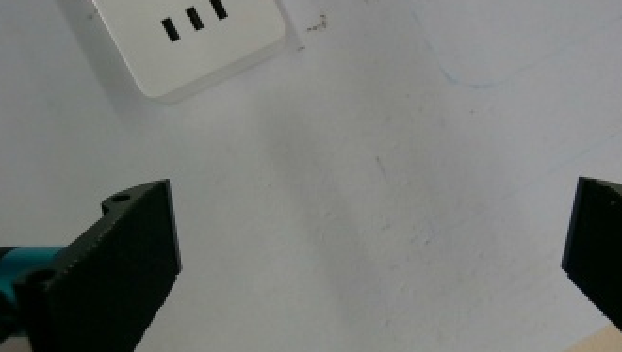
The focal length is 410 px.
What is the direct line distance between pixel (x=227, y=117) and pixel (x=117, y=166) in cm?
7.0 centimetres
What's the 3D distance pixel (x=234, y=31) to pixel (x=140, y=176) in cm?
10.3 centimetres
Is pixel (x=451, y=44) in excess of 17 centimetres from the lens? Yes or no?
Yes
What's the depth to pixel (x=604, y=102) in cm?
27.2 centimetres
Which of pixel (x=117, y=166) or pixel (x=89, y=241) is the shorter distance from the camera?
Pixel (x=89, y=241)
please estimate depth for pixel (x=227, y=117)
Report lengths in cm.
25.1 centimetres
